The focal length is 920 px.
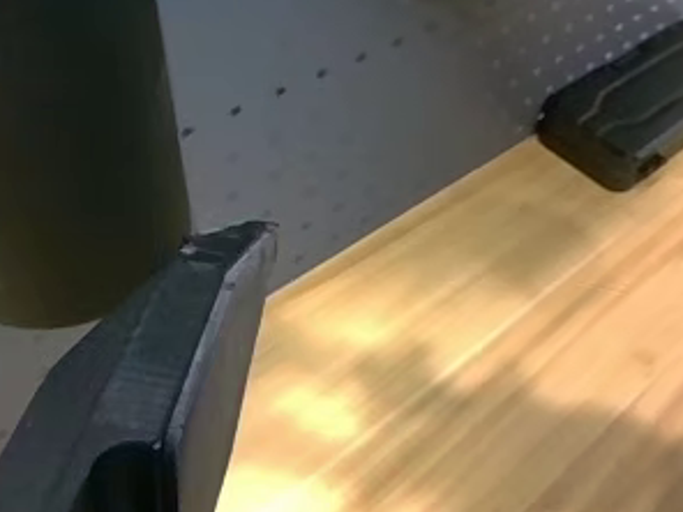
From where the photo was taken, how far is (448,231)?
57.0cm

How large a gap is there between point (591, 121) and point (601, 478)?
0.262m

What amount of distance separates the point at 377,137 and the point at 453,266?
110 millimetres

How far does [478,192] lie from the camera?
0.595 m

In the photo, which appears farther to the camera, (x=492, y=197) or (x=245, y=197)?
(x=492, y=197)

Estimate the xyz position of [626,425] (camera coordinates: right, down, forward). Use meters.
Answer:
(0.151, 0.091, 0.472)

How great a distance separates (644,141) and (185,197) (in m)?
0.435

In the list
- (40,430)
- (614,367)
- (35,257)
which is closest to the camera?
(40,430)

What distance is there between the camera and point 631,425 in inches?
18.57

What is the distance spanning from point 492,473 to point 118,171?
300 mm

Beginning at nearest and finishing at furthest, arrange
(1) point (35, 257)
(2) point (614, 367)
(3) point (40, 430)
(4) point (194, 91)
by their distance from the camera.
(3) point (40, 430), (1) point (35, 257), (4) point (194, 91), (2) point (614, 367)

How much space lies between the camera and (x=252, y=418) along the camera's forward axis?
1.537 ft

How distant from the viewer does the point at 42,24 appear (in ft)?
0.564

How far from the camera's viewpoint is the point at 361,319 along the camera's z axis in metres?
0.515

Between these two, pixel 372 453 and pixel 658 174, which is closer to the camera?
pixel 372 453

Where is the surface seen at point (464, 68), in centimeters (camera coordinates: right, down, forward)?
(6.8, -10.4, 49.9)

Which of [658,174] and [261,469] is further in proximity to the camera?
[658,174]

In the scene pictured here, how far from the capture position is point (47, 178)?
0.640 feet

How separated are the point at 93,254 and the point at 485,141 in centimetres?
39.5

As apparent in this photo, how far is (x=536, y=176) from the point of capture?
614 millimetres

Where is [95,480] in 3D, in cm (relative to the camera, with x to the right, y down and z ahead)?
(-2.1, 1.9, 8.3)

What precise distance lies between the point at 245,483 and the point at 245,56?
0.199 meters

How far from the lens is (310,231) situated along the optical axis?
48.7 centimetres
